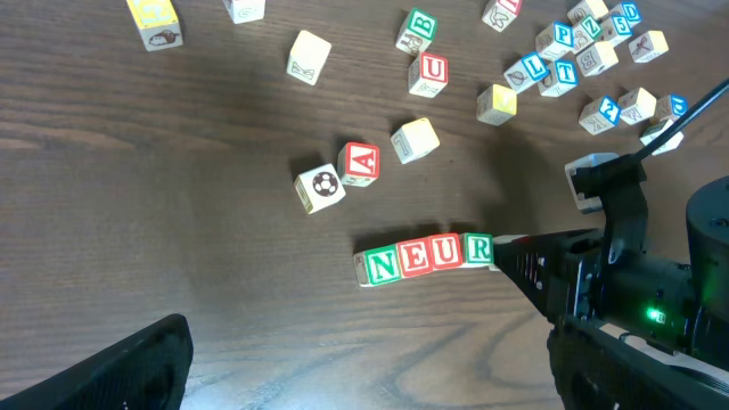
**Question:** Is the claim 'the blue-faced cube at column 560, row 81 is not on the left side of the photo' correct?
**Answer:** Yes.

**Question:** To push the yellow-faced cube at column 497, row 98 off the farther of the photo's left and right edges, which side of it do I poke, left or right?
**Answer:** Right.

